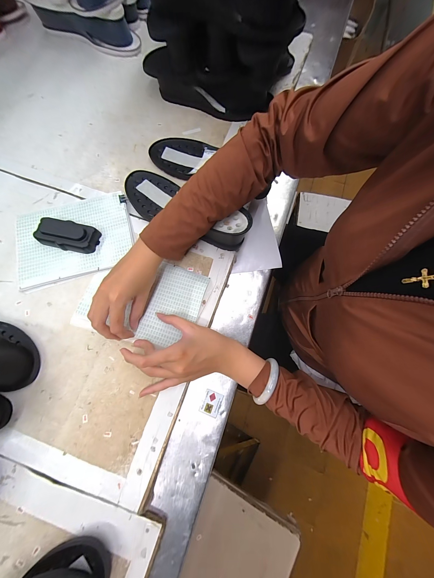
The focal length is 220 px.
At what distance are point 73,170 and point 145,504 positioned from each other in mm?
611

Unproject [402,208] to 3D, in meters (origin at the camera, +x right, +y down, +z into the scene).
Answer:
(0.167, -0.073, 0.195)

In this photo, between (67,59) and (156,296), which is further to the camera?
(67,59)

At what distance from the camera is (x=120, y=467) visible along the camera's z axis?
313mm

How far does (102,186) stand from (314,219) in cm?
80.2

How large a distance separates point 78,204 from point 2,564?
0.55 metres

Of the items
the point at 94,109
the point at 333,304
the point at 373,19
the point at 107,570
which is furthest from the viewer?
the point at 373,19

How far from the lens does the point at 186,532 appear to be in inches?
12.44

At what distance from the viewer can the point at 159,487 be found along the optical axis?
0.33 metres

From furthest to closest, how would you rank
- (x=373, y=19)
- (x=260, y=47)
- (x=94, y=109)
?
(x=373, y=19), (x=94, y=109), (x=260, y=47)

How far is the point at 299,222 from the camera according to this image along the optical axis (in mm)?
902

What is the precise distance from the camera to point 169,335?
362 millimetres

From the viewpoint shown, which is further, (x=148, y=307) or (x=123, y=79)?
(x=123, y=79)

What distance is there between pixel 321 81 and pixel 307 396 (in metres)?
0.74

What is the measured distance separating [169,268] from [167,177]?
203 mm

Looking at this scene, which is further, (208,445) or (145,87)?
(145,87)

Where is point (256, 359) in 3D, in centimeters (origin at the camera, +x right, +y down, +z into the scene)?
(6.3, 11.1, 34.1)

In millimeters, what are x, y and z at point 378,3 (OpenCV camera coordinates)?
(1022, -1812, 1365)

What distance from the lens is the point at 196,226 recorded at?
318 millimetres

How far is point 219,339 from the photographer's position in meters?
0.34

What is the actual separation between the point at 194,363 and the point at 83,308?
0.727 feet

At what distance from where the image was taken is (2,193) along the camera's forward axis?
438 mm

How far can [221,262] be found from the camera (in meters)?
0.40
